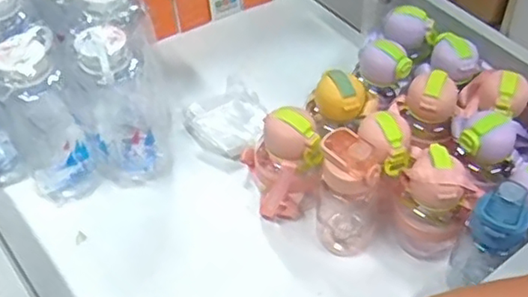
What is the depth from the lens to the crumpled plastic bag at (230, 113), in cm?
98.8
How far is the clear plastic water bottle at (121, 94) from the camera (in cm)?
85.6
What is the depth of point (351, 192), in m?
0.770
